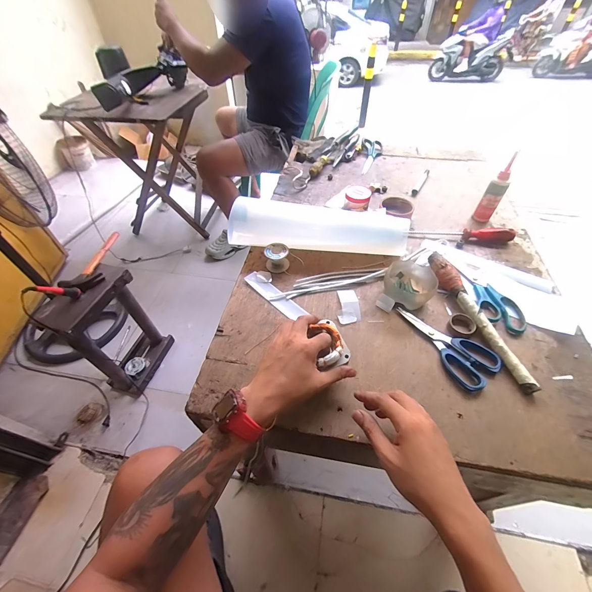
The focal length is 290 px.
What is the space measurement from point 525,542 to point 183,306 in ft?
4.560

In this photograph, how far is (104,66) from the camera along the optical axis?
1287 mm

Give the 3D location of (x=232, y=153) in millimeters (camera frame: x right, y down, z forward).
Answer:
(-282, -628, 1277)

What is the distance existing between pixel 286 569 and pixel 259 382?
61.4 cm

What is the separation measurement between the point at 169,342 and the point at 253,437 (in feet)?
3.442

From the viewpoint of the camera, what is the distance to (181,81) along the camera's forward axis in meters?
1.301

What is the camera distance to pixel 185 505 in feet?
1.037

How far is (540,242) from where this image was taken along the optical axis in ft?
5.773

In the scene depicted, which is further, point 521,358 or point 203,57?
point 203,57

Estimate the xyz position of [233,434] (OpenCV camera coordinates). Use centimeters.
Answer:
(-7.4, 16.5, 34.5)

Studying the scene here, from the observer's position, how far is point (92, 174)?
2.255 metres

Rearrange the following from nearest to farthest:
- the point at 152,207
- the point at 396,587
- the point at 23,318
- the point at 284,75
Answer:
the point at 396,587 < the point at 284,75 < the point at 23,318 < the point at 152,207

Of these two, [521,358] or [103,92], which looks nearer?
[521,358]

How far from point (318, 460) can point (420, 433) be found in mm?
768

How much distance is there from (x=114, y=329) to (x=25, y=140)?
1.493 m

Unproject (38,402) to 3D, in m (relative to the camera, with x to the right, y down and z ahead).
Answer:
(-1.077, 0.445, 1.210)

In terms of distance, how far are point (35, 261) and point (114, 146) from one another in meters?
0.670

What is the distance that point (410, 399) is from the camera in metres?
0.360

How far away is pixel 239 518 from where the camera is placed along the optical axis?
0.755 meters

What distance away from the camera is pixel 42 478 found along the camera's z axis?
0.827 metres

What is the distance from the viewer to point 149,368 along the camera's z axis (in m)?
1.199

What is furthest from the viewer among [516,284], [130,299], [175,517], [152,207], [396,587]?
[152,207]

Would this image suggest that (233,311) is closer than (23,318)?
Yes
